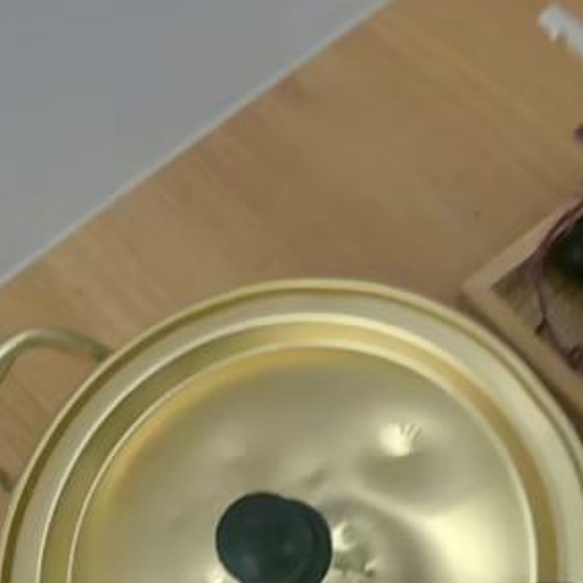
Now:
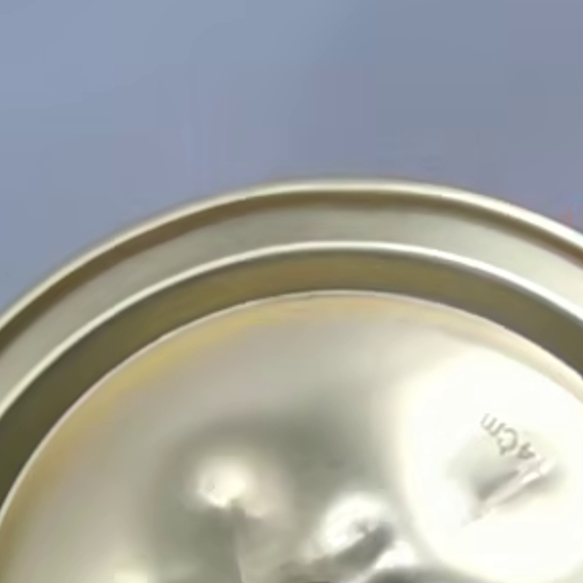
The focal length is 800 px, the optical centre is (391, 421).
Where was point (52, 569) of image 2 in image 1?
out of view
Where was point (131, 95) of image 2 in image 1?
out of view
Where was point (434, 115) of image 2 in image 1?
out of view
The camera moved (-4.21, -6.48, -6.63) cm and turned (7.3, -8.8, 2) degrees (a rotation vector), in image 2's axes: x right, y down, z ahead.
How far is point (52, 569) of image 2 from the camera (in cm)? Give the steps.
Same point in image 1: out of view, so can't triangulate
Estimated depth ≈ 15.5 cm
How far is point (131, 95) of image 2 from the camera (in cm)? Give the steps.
Same point in image 1: out of view, so can't triangulate
Estimated depth ≈ 24.3 cm
